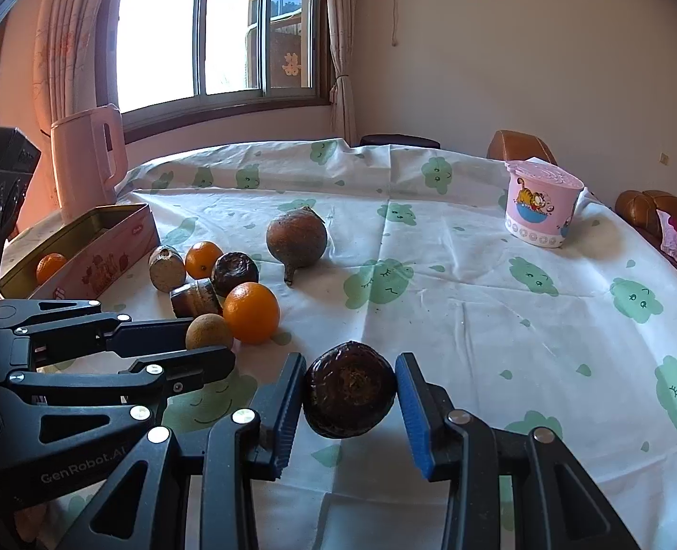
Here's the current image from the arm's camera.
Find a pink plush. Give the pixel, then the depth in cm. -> There isn't a pink plush in this view.
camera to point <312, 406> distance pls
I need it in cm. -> 10.3 centimeters
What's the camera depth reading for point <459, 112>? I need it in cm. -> 193.7 centimeters
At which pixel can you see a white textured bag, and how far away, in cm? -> There isn't a white textured bag in this view.
